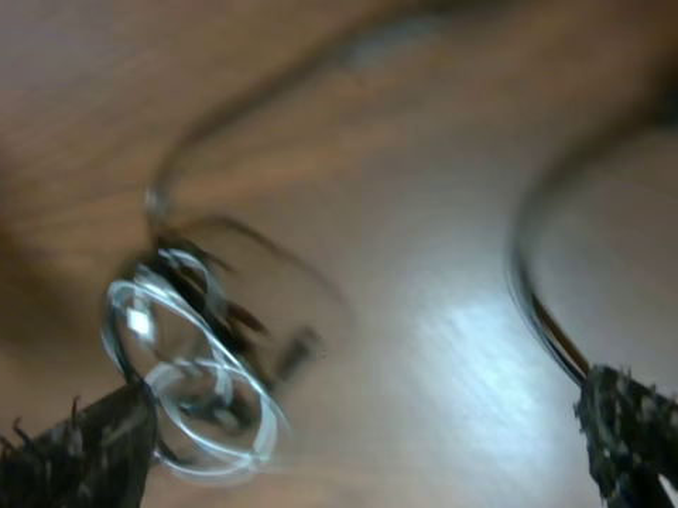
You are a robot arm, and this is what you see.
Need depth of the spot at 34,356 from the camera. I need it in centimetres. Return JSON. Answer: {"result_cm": 37.3}
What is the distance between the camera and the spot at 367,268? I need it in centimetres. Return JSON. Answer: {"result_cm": 21.9}
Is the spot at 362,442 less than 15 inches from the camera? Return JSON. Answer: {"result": true}
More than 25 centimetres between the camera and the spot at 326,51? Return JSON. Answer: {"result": false}
